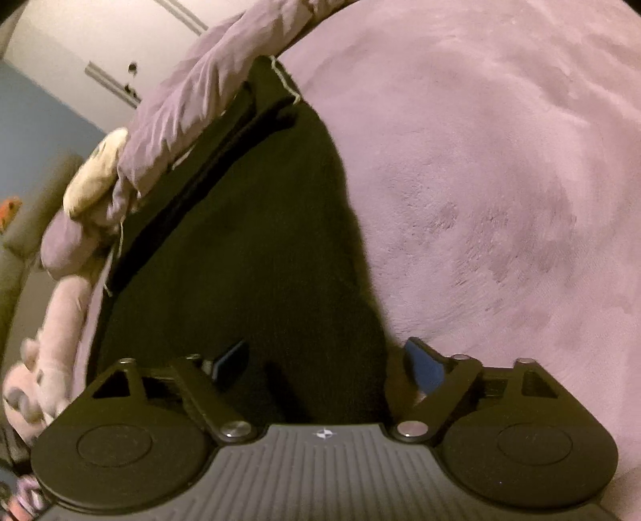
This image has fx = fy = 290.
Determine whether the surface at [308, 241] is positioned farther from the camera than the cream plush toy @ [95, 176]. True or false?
false

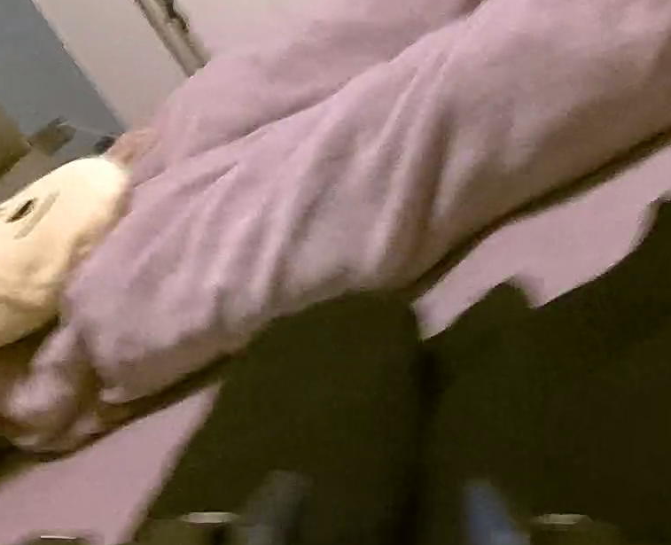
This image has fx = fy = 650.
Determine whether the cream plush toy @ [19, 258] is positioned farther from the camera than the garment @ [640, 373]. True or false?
true

